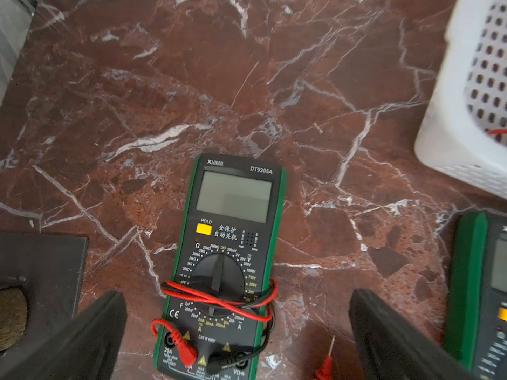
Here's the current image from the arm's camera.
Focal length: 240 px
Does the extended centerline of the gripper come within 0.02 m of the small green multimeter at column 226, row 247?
no
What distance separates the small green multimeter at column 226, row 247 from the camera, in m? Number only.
0.196
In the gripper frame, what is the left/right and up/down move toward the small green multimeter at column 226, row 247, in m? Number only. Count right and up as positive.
[-0.009, -0.055]
